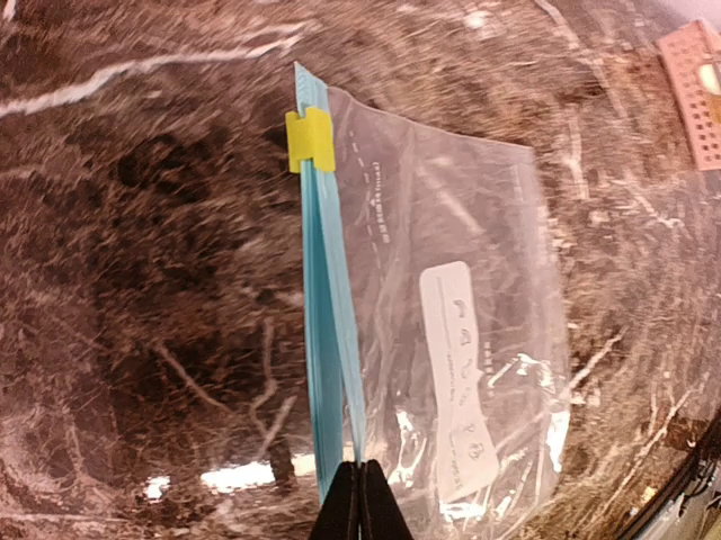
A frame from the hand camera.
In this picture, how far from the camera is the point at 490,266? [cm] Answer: 19.7
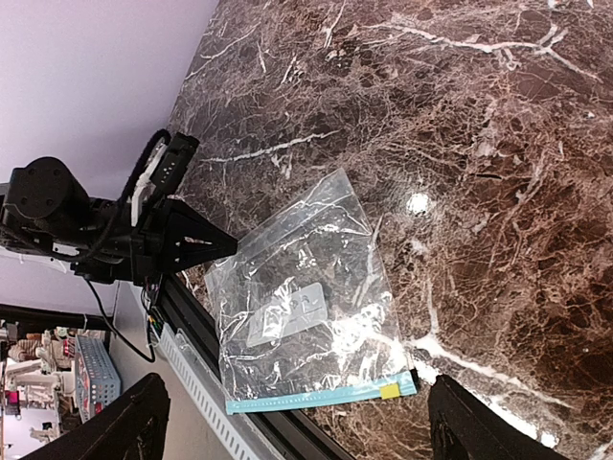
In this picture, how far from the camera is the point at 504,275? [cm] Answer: 16.7
